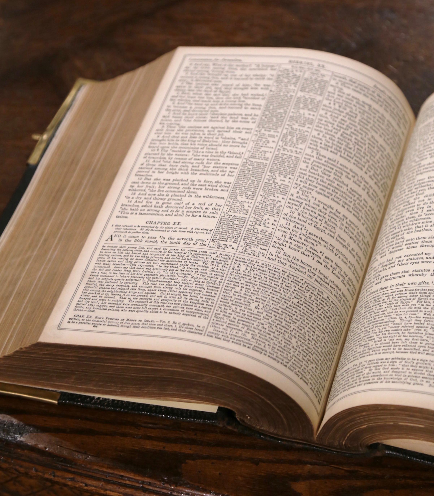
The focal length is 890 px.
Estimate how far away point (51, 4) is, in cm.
80.6
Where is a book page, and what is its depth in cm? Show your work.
Pixel: (243, 217)
Endpoints: (148, 348), (353, 62)
Apparent size = sqrt((353 - 148)^2 + (348 - 62)^2) = 352 px
Physical size: about 24.0 cm
Distance from the camera = focal length * physical size / apparent size = 890 * 24.0 / 352 = 60.7 cm
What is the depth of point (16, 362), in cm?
57.3
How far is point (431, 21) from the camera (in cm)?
75.3
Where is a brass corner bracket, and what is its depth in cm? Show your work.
Pixel: (54, 124)
Endpoints: (28, 164), (83, 78)
Apparent size = sqrt((83 - 28)^2 + (164 - 78)^2) = 102 px
Physical size: about 8.0 cm
Distance from the camera = focal length * physical size / apparent size = 890 * 8.0 / 102 = 69.8 cm
